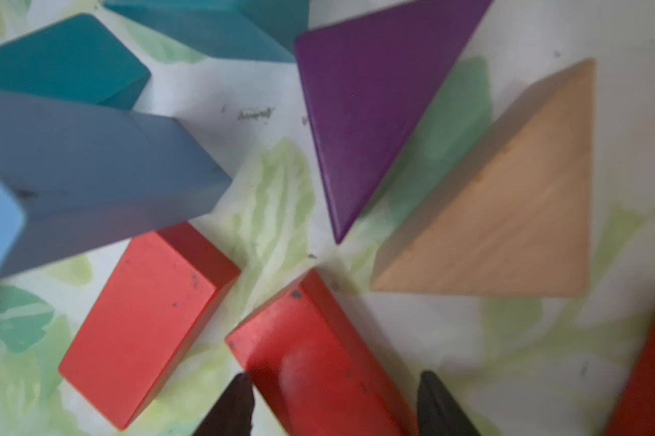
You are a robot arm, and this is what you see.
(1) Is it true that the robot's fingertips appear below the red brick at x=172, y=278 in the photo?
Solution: yes
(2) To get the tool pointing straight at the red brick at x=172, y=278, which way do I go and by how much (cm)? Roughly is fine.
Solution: 5 cm to the left, then 2 cm up
